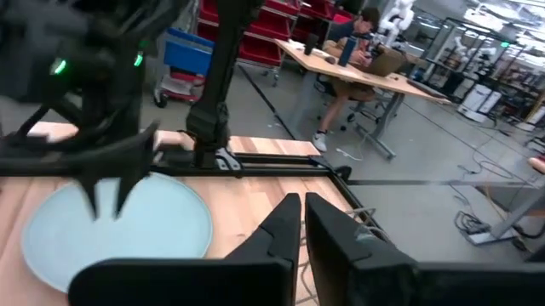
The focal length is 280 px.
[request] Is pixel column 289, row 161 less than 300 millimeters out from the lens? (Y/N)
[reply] N.
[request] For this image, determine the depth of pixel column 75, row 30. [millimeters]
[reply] I'd say 219 millimeters.
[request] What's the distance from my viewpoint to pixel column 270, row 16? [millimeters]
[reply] I'd say 3326 millimeters.
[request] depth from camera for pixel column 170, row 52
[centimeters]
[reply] The camera is 222.4 centimeters from pixel column 170, row 52.
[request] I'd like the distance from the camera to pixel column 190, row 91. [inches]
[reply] Approximately 98.2 inches.
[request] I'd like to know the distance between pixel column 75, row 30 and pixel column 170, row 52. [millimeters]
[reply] My estimate is 2239 millimeters.
